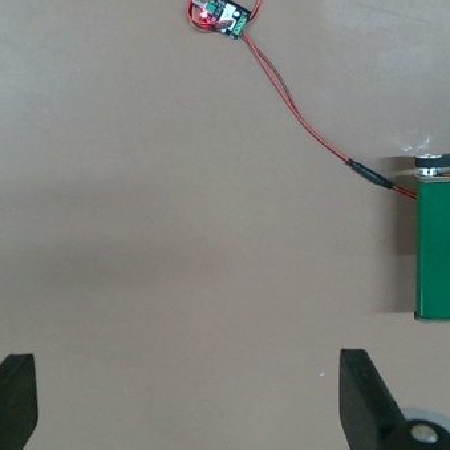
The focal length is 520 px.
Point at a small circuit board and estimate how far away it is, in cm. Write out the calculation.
Location: (228, 17)
Edges: (204, 4), (243, 26)
Size in pixels = √((243 - 204)² + (26 - 4)²) = 45 px
Actual size ≈ 5.0 cm
Depth = focal length × actual size / size in pixels = 520 × 5.0 / 45 = 57.8 cm
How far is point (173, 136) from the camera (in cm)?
60.4
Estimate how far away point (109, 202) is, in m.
0.620
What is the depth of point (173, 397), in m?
0.653
